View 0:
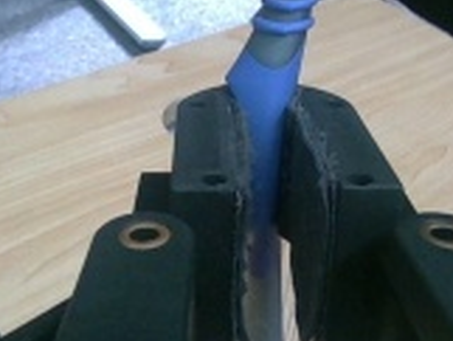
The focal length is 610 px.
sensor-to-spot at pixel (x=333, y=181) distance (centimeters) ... 8.2
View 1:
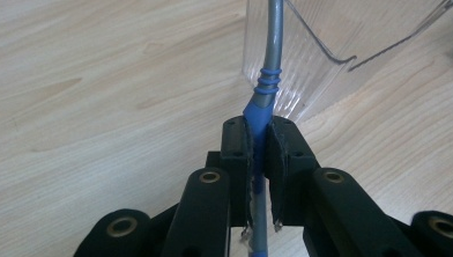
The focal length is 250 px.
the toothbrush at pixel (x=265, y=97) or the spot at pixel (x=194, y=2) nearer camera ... toothbrush at pixel (x=265, y=97)
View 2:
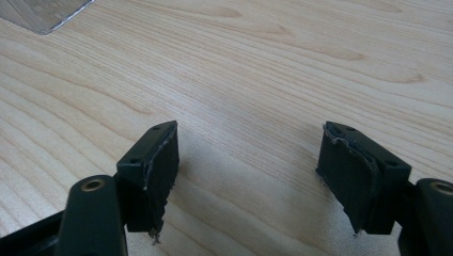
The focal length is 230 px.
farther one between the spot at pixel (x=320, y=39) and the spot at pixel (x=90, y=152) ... spot at pixel (x=320, y=39)
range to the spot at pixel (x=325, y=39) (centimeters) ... 14.7
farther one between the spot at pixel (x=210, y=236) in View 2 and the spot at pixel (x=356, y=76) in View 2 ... spot at pixel (x=356, y=76) in View 2
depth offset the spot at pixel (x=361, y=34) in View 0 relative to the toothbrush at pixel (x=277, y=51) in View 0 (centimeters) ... 40.8
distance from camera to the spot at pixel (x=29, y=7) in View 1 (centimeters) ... 27.0
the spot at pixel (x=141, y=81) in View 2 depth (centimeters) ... 13.2
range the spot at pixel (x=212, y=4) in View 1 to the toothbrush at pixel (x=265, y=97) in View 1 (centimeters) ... 22.9
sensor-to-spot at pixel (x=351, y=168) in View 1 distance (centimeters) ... 22.0
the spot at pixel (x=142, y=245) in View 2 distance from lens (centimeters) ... 8.9
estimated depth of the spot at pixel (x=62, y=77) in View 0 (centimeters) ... 145.8
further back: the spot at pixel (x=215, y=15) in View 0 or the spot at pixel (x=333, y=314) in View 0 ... spot at pixel (x=215, y=15) in View 0
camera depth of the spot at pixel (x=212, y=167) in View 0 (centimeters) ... 8.4
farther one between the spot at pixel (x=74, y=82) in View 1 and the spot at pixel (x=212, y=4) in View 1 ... spot at pixel (x=212, y=4) in View 1
